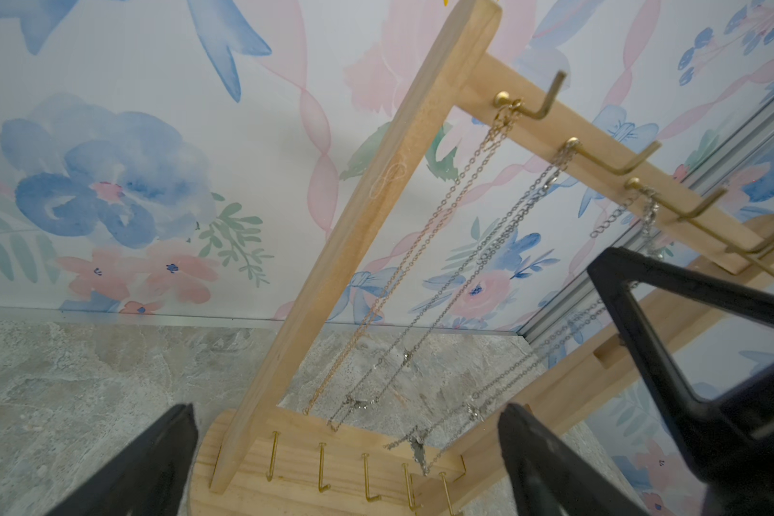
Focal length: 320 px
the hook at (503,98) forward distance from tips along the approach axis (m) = 0.077
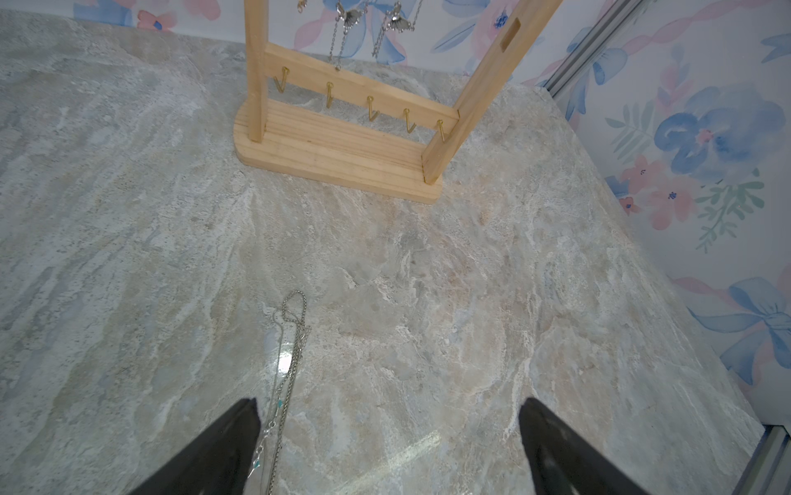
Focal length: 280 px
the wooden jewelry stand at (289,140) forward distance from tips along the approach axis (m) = 0.270
